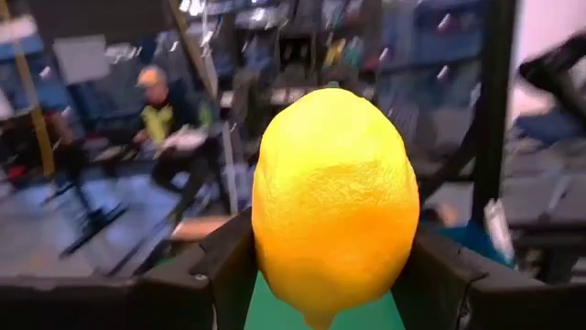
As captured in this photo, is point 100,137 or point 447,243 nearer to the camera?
point 447,243

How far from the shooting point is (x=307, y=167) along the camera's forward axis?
7.7 cm

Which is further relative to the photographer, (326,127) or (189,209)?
(189,209)

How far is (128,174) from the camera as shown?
3.737m

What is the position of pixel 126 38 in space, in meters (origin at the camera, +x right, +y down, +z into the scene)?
(-1.843, -1.409, 3.206)

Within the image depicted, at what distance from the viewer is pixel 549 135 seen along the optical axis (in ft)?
5.669

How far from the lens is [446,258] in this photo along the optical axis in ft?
0.228

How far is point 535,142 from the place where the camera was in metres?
1.871

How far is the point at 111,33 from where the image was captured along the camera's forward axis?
3166mm

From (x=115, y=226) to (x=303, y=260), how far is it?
3.335 meters

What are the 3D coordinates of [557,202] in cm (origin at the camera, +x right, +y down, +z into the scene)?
(165.5, 21.5, 185.5)

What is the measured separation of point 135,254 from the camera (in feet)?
7.710

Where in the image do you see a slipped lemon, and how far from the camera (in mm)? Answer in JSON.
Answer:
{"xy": [334, 202], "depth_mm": 76}

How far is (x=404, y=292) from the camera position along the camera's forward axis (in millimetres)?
88

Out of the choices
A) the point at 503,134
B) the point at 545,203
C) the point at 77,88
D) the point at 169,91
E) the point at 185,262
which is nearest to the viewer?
the point at 185,262

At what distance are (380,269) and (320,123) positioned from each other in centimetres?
4.3

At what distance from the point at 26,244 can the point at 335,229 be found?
3.759 m

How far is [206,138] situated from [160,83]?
0.811m
